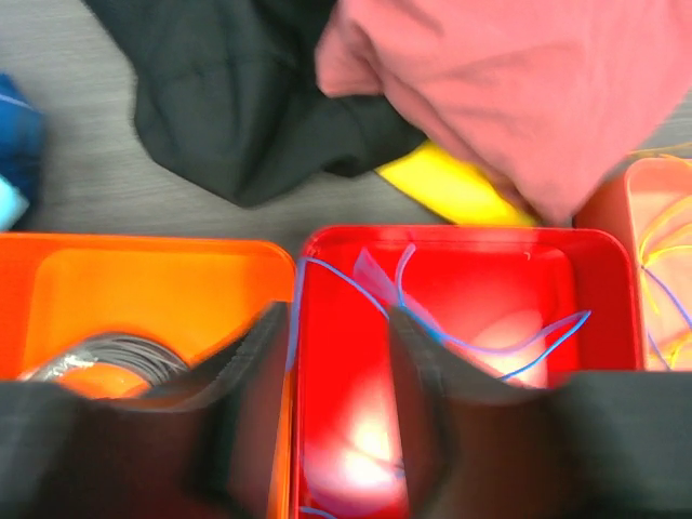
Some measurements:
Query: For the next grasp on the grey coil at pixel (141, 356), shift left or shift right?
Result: left
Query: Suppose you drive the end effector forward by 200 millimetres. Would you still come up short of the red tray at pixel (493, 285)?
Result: No
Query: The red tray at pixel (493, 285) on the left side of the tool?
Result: No
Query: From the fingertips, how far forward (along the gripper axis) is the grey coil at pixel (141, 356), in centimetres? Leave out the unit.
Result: 4.6
